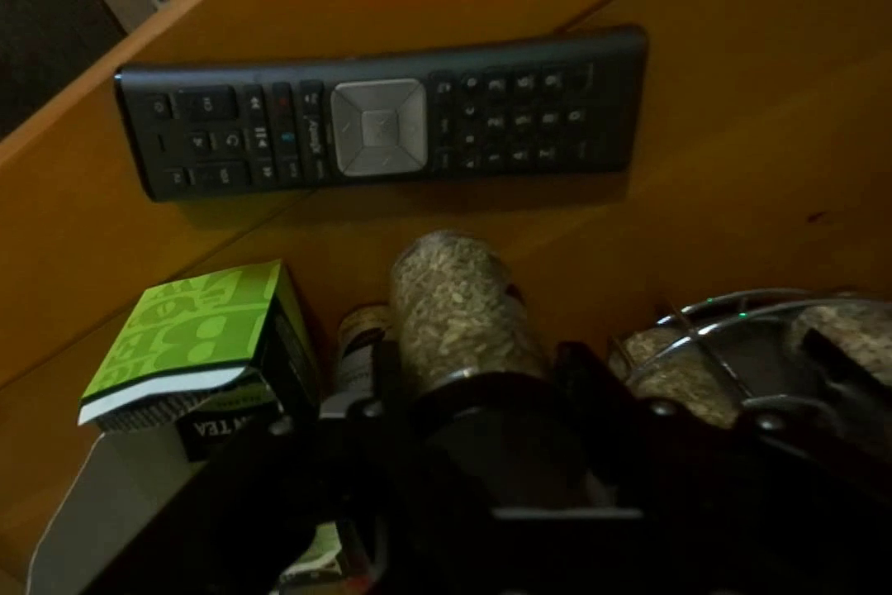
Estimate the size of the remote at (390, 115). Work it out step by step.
Actual size ≈ 18.6 cm
Opposite edges: (128, 136), (640, 97)
Size in the image = √((640 − 128)² + (136 − 97)²) = 513 px
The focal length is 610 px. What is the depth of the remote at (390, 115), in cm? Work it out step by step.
Distance = focal length × actual size ÷ size in the image = 610 × 18.6 ÷ 513 = 22.1 cm
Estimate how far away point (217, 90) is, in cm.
21.3
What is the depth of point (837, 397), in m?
0.257
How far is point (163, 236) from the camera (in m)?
0.274
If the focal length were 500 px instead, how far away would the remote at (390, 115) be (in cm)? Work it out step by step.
Distance = focal length × actual size ÷ size in the image = 500 × 18.6 ÷ 513 = 18.1 cm
